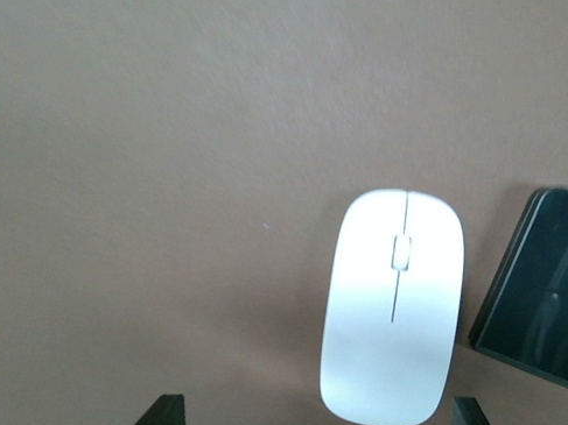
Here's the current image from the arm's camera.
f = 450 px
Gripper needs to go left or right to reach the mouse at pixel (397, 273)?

right

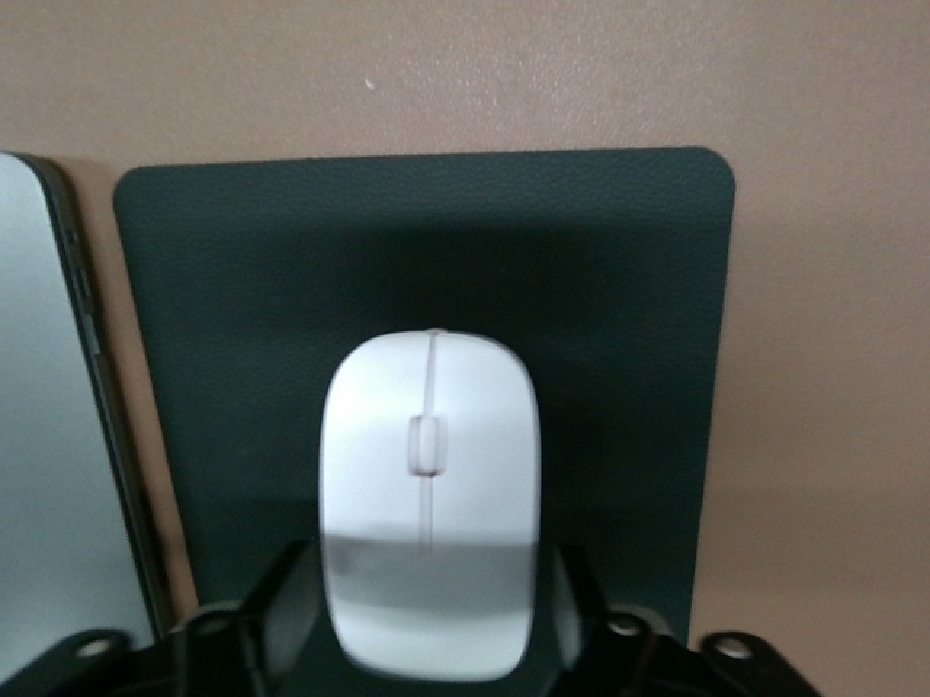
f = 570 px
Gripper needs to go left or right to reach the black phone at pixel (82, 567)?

left

